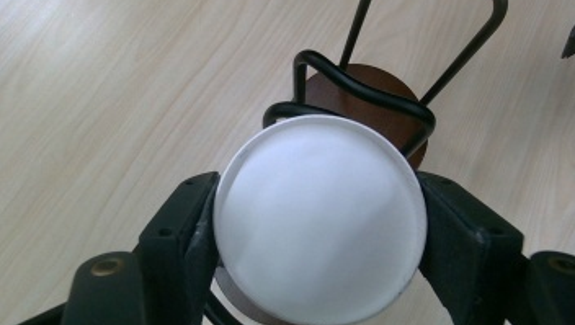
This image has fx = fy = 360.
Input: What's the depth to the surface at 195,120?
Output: 28cm
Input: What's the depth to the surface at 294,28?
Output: 31cm
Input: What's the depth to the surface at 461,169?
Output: 27cm
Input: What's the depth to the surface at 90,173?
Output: 26cm
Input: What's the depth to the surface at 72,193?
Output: 26cm
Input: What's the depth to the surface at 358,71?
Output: 28cm
